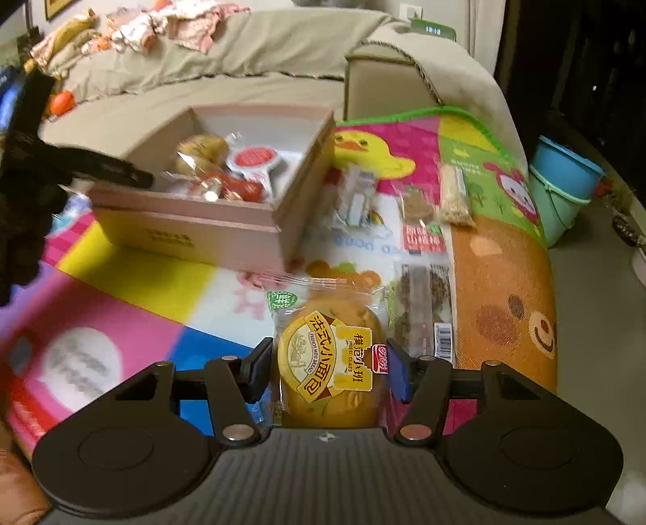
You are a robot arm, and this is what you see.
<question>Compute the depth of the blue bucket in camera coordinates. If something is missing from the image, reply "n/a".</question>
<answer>~799mm</answer>
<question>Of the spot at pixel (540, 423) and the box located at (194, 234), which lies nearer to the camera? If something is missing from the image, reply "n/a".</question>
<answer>the spot at pixel (540, 423)</answer>
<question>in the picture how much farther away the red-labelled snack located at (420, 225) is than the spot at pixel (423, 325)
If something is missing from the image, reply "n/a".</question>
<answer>~70mm</answer>
